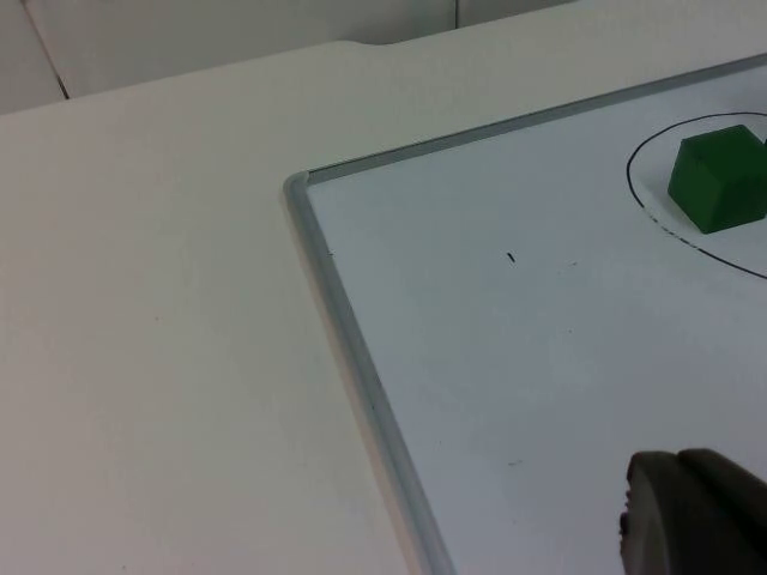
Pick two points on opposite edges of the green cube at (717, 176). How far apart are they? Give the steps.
Actual size ≈ 7.1 cm
Edges: (717, 129), (717, 231)
Size in pixels = 231 - 129 = 102 px
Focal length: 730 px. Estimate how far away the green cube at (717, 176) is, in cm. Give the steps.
Distance = focal length × actual size / size in pixels = 730 × 7.1 / 102 = 50.8 cm
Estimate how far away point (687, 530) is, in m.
0.092
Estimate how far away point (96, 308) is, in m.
0.516
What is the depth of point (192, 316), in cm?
50.6
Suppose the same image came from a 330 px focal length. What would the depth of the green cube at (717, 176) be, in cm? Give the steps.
Distance = focal length × actual size / size in pixels = 330 × 7.1 / 102 = 23.0 cm
